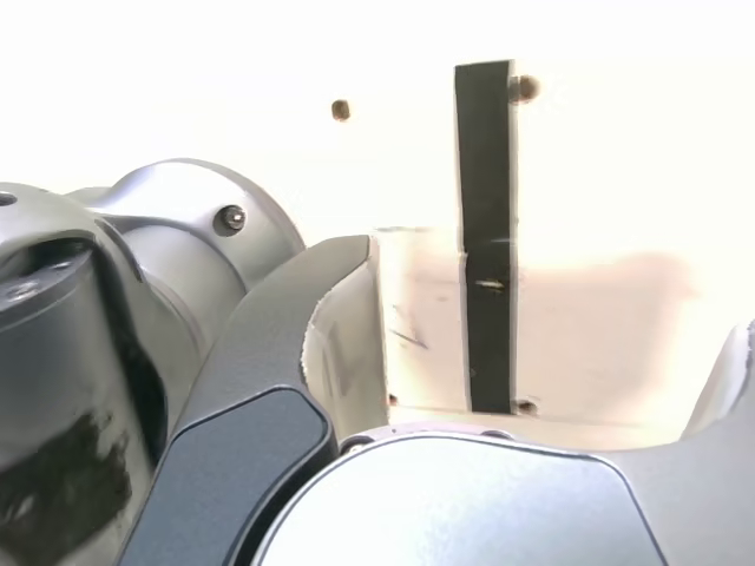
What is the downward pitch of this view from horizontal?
59 deg
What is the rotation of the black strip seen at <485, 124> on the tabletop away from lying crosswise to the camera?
83 deg
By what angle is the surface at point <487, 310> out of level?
0 deg
